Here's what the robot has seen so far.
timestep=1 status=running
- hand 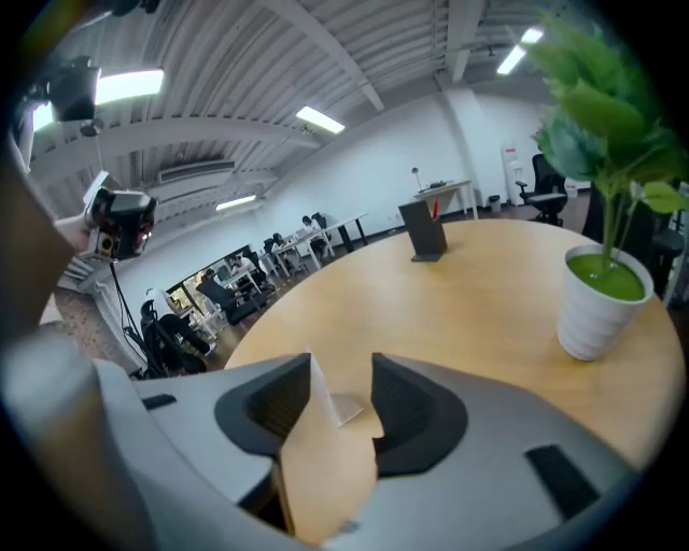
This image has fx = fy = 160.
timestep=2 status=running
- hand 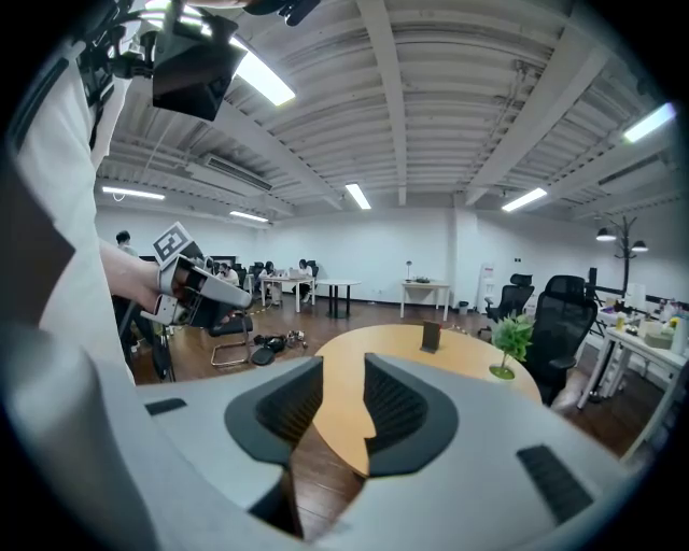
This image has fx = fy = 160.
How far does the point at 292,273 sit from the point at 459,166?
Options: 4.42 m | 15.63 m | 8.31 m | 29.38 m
4.42 m
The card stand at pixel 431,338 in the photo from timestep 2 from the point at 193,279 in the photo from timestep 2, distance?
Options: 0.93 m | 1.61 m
0.93 m
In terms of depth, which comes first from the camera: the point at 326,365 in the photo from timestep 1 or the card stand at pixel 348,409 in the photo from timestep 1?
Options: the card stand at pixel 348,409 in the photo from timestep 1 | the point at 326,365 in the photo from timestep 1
the card stand at pixel 348,409 in the photo from timestep 1
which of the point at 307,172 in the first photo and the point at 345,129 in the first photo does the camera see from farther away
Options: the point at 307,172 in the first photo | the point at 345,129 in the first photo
the point at 307,172 in the first photo
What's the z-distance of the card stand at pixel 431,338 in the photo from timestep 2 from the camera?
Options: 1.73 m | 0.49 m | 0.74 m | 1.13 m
0.74 m
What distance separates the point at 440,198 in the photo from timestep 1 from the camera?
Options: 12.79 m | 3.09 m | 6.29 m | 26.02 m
3.09 m
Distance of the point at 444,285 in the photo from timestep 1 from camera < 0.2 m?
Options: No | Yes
No
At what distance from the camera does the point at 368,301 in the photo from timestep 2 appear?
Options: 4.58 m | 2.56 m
4.58 m
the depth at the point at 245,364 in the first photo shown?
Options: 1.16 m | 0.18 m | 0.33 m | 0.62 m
0.33 m
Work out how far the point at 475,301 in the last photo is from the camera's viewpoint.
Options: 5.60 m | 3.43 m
3.43 m
